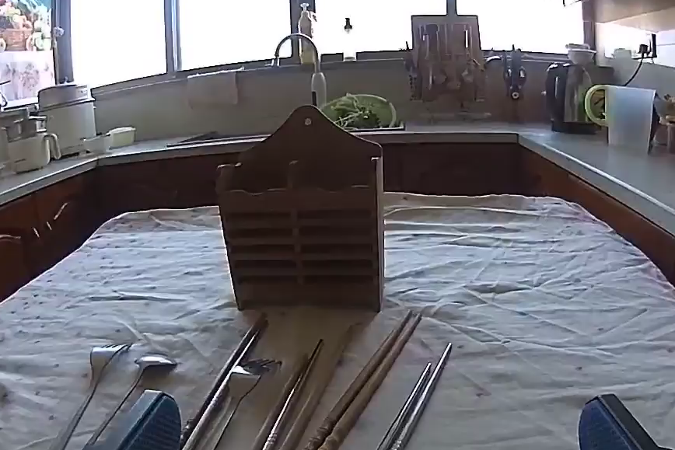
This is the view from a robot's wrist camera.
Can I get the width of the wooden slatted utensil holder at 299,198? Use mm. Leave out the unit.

148

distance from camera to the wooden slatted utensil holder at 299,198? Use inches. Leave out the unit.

16.2

